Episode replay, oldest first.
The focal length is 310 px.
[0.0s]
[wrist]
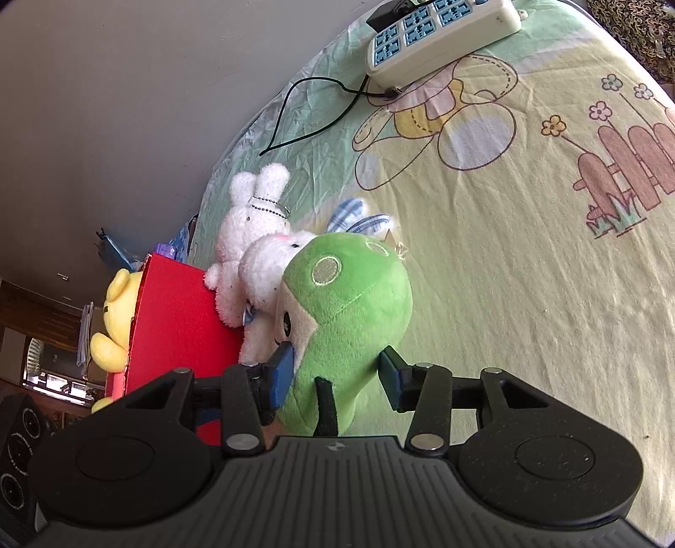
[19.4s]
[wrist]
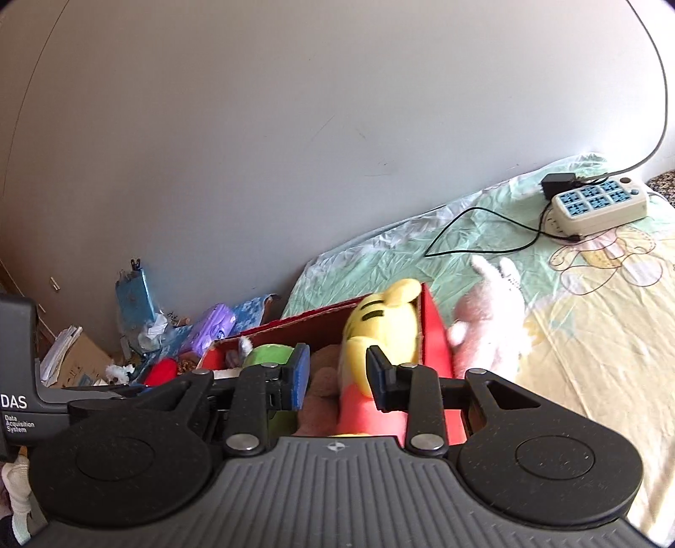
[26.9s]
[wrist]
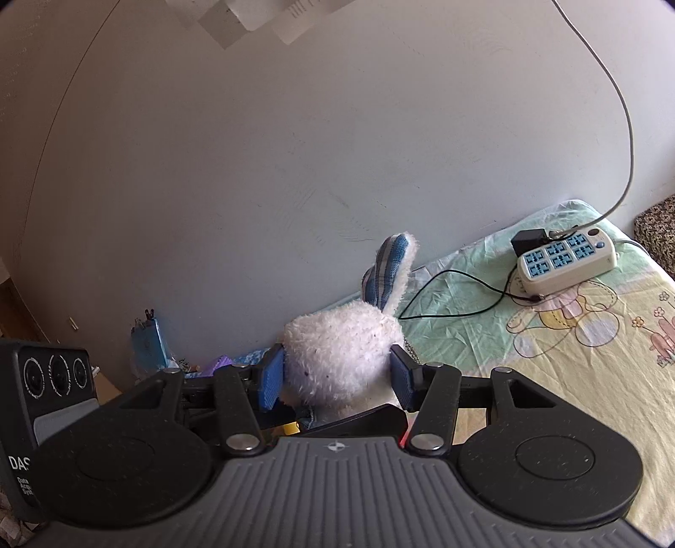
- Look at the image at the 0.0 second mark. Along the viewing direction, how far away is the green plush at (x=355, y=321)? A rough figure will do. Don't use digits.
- twelve centimetres
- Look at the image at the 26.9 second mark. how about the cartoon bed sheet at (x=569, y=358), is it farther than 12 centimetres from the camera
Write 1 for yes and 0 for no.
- 1
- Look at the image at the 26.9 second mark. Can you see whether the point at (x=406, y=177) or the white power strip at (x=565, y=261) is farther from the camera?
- the point at (x=406, y=177)
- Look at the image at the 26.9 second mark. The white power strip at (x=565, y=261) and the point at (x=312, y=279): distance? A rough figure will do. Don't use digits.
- fifty-eight centimetres
